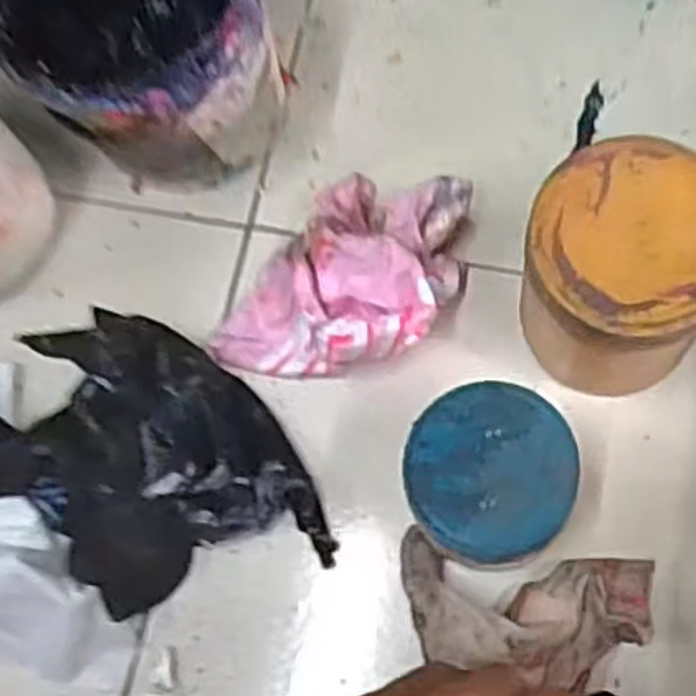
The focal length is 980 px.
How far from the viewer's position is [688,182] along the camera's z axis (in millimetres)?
403

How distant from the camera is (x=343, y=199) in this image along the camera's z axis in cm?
51.2

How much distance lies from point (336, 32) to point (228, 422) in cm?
23.9

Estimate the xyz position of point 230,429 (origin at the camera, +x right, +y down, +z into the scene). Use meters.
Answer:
(-0.057, 0.040, 0.488)

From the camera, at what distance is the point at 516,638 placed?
42.6 cm

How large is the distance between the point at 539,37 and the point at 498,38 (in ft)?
0.077

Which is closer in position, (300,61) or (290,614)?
(290,614)

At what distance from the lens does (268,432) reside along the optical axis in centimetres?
49.7

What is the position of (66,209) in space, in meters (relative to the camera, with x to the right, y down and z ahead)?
(-0.151, -0.075, 0.558)

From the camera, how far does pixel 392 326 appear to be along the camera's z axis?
466 mm

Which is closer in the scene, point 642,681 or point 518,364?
point 642,681

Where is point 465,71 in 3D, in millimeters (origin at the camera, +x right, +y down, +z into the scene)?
(67, -155, 556)

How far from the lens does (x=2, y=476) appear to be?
0.491 metres

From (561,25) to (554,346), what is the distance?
0.192 meters

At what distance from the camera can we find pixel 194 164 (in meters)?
0.510

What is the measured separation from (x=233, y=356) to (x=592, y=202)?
20.0 centimetres

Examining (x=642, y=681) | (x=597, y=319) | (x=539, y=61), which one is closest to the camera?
(x=597, y=319)

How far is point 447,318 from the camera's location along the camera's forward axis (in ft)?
1.682

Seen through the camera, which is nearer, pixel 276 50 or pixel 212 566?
pixel 212 566

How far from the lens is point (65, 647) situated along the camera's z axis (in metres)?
0.474

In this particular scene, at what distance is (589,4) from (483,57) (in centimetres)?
6.8

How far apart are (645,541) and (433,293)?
16.0 cm

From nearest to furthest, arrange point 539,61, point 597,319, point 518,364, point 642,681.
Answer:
point 597,319 → point 642,681 → point 518,364 → point 539,61
